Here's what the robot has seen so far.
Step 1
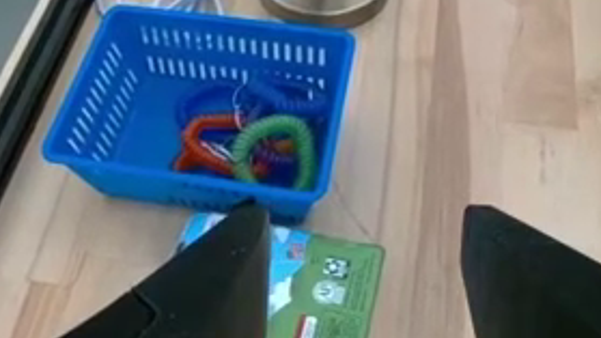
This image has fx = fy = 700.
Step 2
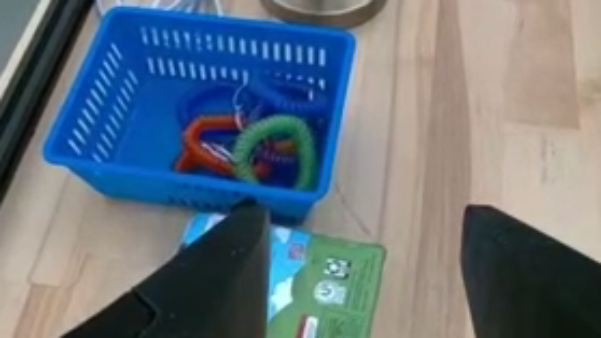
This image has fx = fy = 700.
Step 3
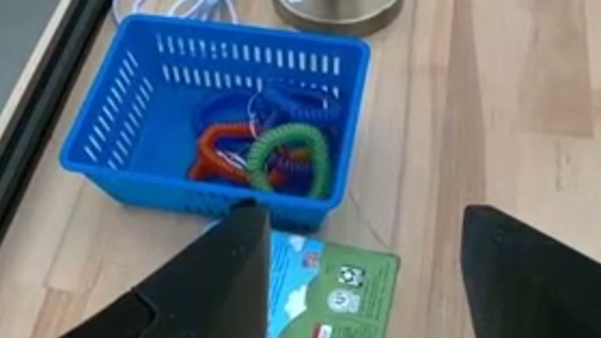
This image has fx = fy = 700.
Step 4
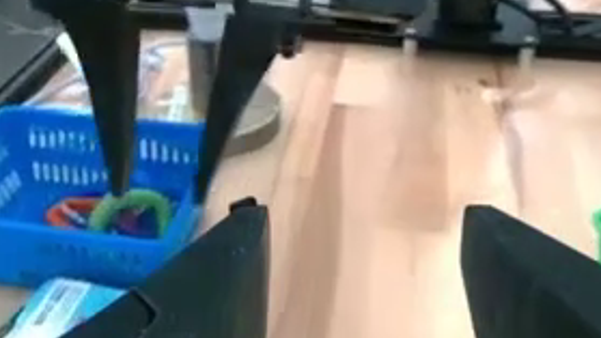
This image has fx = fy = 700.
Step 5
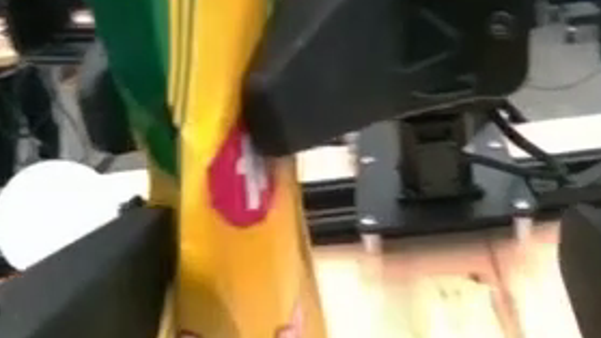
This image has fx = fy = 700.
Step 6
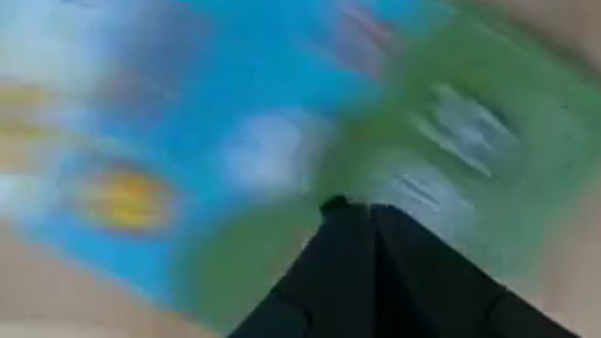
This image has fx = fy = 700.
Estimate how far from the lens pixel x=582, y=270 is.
148 mm.
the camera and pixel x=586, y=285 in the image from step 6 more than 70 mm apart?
Yep.
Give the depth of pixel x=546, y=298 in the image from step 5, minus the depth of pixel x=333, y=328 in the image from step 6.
355 mm.
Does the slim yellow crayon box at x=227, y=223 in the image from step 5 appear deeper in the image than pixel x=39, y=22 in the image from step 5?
Nope.
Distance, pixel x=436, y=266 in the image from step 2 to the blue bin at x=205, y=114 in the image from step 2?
168 mm.
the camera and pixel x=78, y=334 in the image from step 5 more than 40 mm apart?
Yep.
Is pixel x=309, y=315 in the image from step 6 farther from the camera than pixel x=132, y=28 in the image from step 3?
Nope.
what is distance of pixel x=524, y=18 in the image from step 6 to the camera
126 mm.
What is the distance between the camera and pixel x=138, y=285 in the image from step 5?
93 mm.
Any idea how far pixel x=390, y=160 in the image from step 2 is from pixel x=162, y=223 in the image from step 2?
140 mm.
